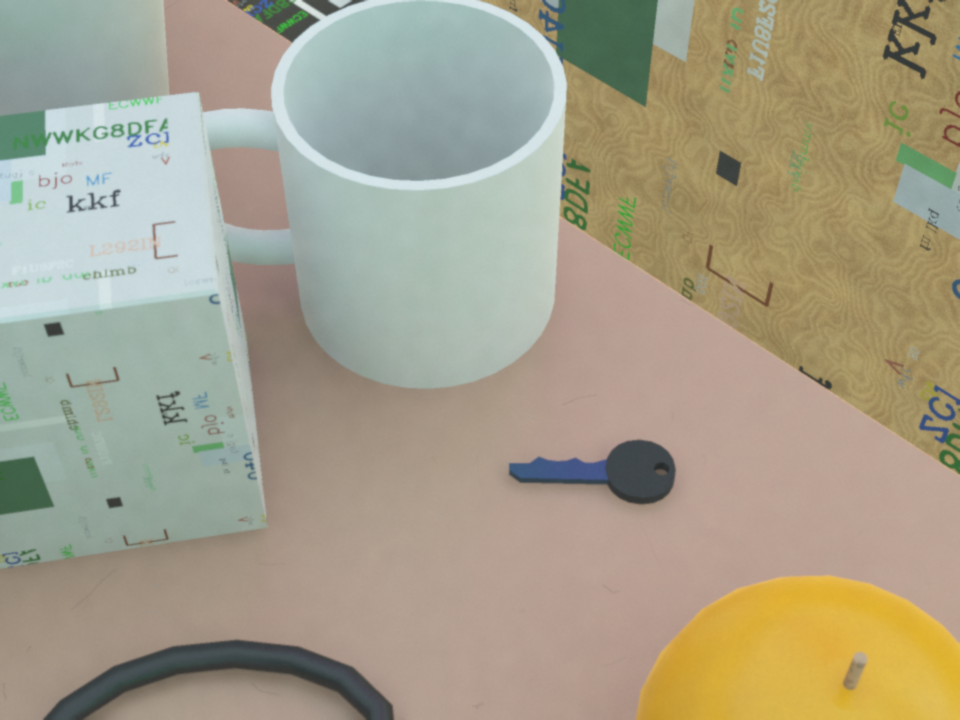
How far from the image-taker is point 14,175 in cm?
32.9

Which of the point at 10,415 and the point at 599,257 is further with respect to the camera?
the point at 599,257

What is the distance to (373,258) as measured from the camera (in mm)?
369

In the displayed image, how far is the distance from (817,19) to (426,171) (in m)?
0.40

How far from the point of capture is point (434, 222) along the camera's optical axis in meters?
0.36

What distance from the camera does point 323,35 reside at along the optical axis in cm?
38.7

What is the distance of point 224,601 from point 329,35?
0.485 feet

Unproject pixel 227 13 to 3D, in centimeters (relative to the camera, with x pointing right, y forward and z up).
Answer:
(-8.7, 50.9, 11.9)

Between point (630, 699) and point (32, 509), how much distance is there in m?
0.15

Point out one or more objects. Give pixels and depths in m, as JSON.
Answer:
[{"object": "mug", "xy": [414, 244], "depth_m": 0.363}]

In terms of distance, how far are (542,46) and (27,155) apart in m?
0.13

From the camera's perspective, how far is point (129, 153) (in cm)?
33.4

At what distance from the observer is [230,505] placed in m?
0.37

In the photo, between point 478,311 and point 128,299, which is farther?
point 478,311

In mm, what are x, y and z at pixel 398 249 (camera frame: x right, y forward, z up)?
(-20, 365, 27)

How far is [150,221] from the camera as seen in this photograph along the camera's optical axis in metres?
0.32

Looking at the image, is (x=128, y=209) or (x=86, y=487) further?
(x=86, y=487)

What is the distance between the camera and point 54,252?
31.5 centimetres
